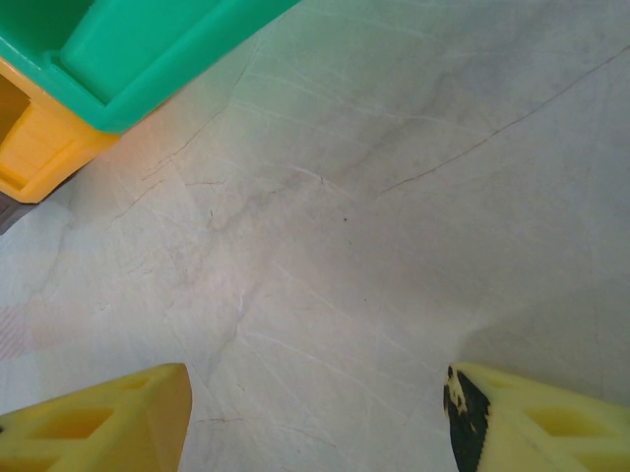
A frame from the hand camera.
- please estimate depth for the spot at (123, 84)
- It's 11.7 centimeters away.
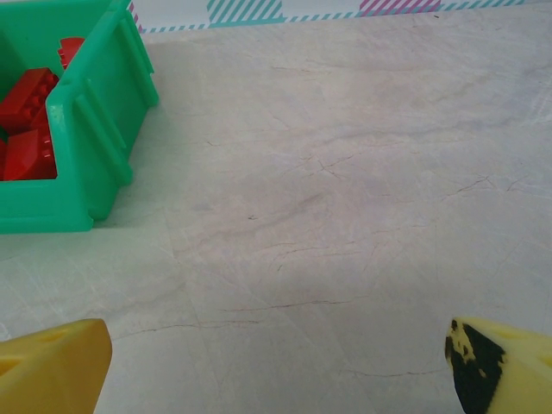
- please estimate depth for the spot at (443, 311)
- It's 15.9 centimeters away.
